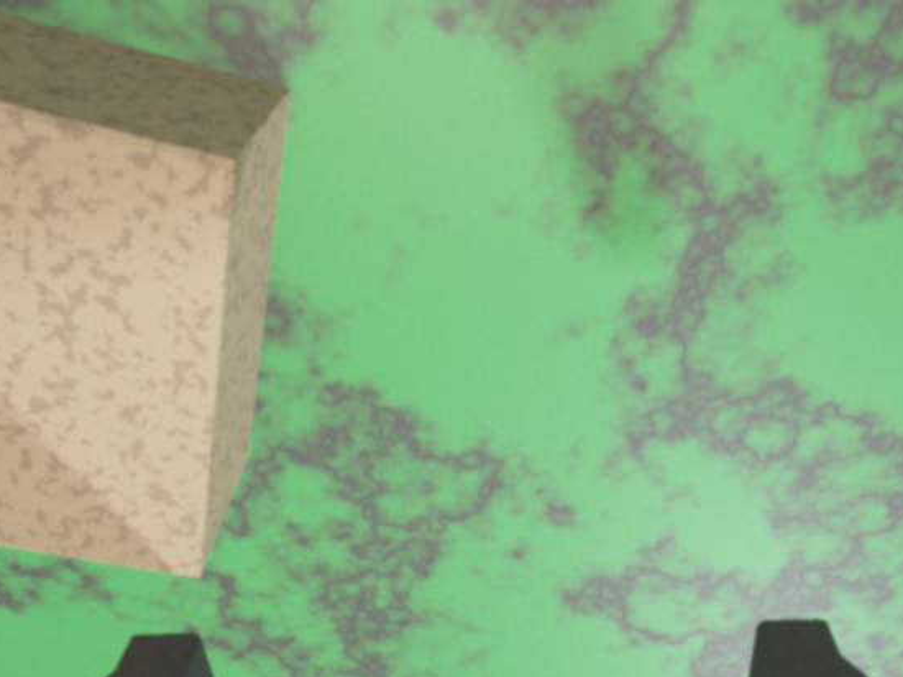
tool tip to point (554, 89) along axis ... 3.5 centimetres
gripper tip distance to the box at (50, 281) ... 7.7 centimetres
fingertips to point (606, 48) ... 8.9 centimetres
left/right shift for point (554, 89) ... 1.1 centimetres to the right
